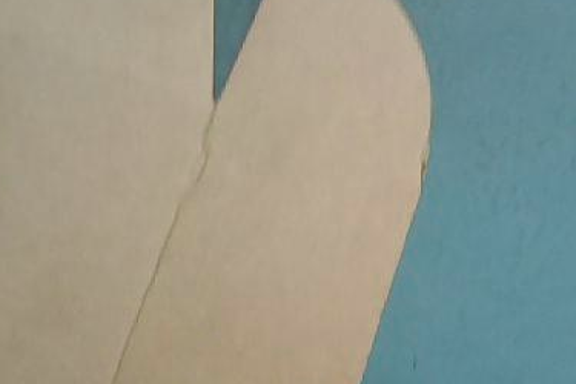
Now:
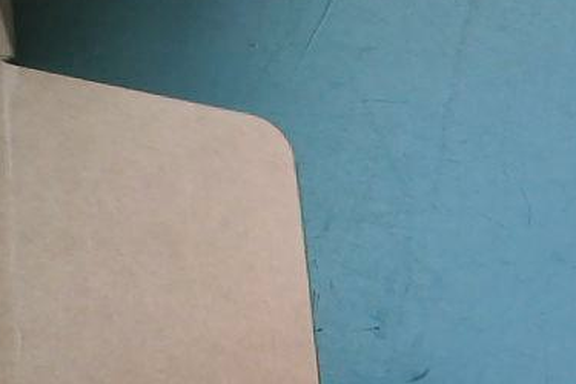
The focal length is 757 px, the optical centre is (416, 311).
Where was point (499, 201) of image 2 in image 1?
[389, 356]
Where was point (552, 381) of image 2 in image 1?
out of view
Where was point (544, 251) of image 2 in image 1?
out of view
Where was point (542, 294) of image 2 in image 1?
out of view
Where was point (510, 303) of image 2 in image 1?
out of view
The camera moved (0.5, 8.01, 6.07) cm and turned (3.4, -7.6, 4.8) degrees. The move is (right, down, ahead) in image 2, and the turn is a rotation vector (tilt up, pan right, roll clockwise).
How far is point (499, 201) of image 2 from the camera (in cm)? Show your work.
Match in image 1: (389, 356)
Lens distortion: small
Corrected for the turn = (389, 356) rotated by (-3.4, 7.6, -4.8) degrees = (496, 399)
Parallax in y = 399 - 201 = 198 px
Pixels from centre = 399 - 311 = 88 px
Depth = (focal length * move down - pixels from centre * move ahead) / parallax = (757 * 8.01 - 88 * 6.07) / 198 = (6063.57 - 534.16) / 198 = 5529.41 / 198 = 27.9 cm
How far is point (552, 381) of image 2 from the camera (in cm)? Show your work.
Match in image 1: out of view, so can't triangulate
Depth by eye ~ 26.9 cm
